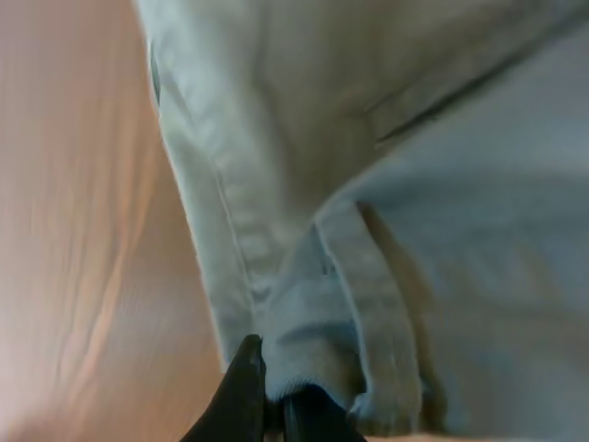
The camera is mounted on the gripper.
1. Check which of the shorts at pixel 436,184 and the spot at pixel 101,49 is farther from the camera.
The spot at pixel 101,49.
2. Check which of the spot at pixel 59,151 and the spot at pixel 338,50 is farther from the camera.
The spot at pixel 59,151.
3. Check which of the spot at pixel 528,330 and the spot at pixel 322,44 is farther from the camera.
The spot at pixel 322,44.
